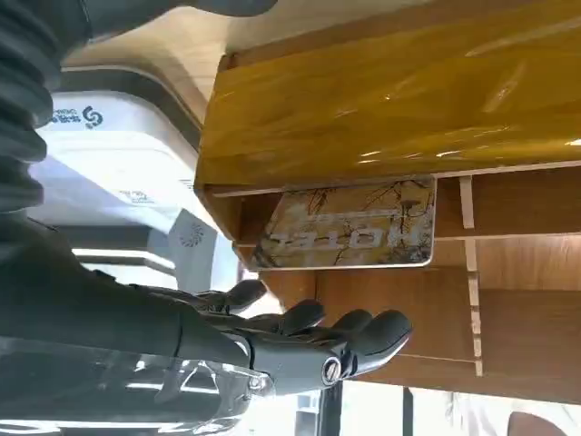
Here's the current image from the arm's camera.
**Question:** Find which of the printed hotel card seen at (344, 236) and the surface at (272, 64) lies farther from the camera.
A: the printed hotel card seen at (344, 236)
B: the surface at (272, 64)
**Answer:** B

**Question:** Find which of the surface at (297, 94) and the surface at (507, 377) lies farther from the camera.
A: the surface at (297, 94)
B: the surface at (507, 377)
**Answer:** B

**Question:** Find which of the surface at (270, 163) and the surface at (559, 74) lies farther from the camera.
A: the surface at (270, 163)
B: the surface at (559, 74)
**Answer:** A

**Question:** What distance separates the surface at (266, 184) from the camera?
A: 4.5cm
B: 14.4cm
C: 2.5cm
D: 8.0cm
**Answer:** B

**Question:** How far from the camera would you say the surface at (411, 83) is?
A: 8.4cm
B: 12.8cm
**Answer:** B

